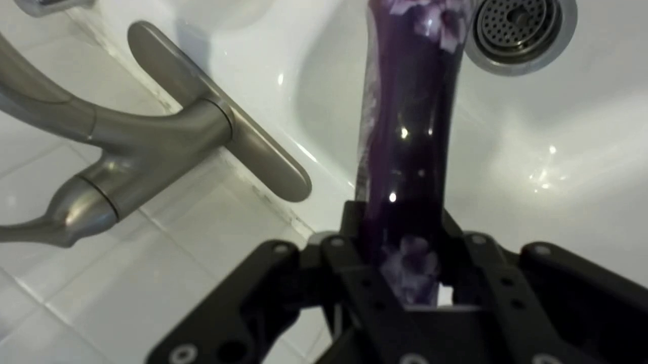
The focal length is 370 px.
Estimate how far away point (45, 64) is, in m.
0.417
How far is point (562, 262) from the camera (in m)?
0.113
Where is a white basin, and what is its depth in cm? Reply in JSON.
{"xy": [548, 173], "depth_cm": 48.4}
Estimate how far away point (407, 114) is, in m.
0.136
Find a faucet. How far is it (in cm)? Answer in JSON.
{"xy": [154, 147], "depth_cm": 33.1}
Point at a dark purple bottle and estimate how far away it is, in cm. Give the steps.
Position in the image: (417, 28)
Edges: (360, 147), (447, 153)
Apparent span = √((447 − 360)² + (153 − 147)²) = 87 px
Physical span ≈ 3.3 cm
Depth = focal length × physical span ÷ apparent span = 370 × 3.3 ÷ 87 = 14.0 cm
